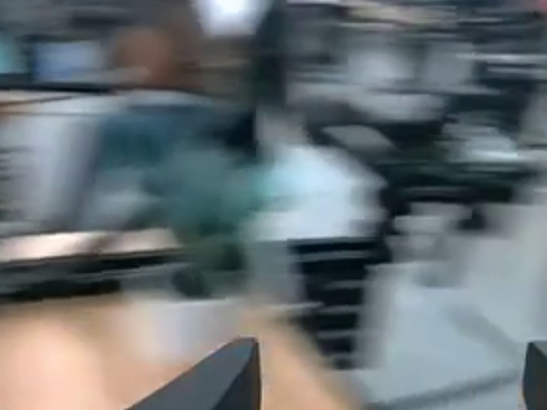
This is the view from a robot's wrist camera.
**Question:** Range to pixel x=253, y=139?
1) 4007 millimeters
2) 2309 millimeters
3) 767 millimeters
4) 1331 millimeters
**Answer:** 3

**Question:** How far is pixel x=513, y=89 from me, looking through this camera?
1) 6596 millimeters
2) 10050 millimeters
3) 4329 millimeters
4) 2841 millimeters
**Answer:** 4

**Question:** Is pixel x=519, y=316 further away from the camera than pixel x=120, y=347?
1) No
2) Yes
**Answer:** 2

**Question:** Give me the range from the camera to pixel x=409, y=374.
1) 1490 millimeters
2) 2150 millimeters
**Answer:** 2

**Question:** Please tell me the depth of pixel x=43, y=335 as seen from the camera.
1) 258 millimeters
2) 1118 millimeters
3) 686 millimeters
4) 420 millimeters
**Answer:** 3

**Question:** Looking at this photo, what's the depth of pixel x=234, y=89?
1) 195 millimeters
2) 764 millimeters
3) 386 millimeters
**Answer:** 2

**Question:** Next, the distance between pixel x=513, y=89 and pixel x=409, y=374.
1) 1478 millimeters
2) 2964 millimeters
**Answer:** 1

